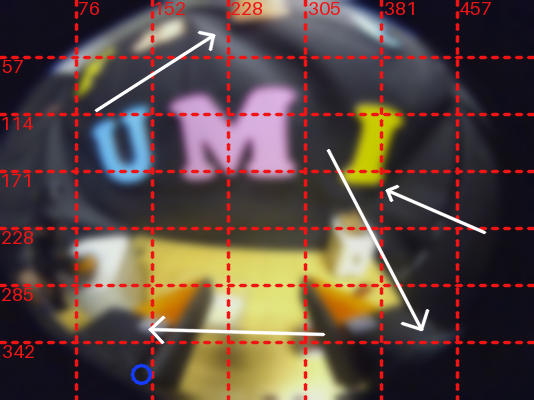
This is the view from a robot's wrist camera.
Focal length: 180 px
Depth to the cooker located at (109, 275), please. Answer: Maybe 24.6 centimetres.
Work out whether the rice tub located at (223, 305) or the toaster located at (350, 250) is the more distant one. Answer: It's the toaster.
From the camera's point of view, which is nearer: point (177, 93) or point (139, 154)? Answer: I'd say point (177, 93).
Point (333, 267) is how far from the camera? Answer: Roughly 51.8 centimetres from the viewpoint.
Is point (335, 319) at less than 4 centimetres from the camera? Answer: No.
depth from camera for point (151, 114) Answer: Somewhere near 41.1 centimetres.
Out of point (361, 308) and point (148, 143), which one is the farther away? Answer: I'd go with point (148, 143).
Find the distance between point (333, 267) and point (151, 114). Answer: 80.0 centimetres or so.
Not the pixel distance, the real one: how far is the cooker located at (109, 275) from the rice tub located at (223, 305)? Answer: Straight line: 30.6 centimetres.
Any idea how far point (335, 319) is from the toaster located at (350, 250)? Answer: Straight line: 44.1 centimetres.
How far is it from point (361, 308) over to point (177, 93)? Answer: 61.1 centimetres
